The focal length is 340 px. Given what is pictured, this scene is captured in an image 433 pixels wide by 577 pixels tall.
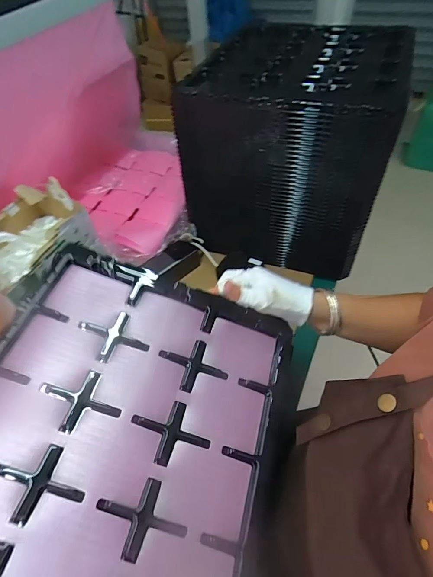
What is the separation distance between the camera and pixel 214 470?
36.9 cm

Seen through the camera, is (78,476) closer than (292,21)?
Yes

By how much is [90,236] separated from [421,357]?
51.2cm

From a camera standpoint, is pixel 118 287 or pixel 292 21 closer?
pixel 118 287

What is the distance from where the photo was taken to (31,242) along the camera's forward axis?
0.579 meters

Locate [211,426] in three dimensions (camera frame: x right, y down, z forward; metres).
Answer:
(-0.006, 0.160, 0.393)

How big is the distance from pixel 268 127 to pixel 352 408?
442 millimetres

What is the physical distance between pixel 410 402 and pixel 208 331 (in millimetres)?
246

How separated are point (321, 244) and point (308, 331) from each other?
22.7 cm

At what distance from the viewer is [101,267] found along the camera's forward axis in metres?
0.470

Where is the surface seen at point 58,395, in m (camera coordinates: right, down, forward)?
(-0.173, 0.117, 0.373)

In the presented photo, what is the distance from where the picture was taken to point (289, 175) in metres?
0.591

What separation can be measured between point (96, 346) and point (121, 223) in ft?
1.364

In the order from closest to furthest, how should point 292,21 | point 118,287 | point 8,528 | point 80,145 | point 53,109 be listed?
point 8,528, point 118,287, point 292,21, point 53,109, point 80,145

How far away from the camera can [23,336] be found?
395 millimetres

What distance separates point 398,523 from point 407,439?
0.198 feet

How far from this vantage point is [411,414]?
0.286 meters

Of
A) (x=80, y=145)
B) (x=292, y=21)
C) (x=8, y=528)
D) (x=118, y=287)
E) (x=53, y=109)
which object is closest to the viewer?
(x=8, y=528)

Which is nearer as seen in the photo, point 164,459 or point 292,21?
point 164,459

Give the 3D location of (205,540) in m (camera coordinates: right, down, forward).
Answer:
(-0.011, 0.246, 0.331)

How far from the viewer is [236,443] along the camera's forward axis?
387 millimetres

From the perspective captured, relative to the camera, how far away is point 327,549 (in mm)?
300

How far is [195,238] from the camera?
2.438 ft
